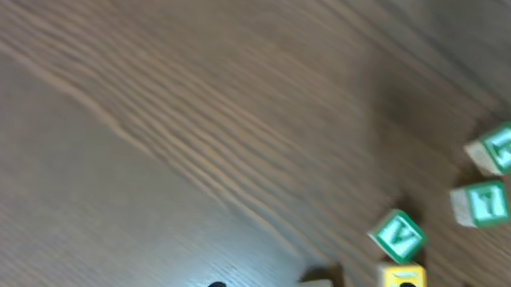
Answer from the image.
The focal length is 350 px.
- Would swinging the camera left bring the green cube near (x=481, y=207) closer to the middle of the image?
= no
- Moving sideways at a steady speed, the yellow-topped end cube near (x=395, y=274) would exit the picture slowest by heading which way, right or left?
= left
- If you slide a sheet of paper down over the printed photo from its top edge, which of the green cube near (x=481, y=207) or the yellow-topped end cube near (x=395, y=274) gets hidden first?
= the green cube
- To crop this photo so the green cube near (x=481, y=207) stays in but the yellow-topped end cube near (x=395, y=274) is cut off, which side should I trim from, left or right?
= left
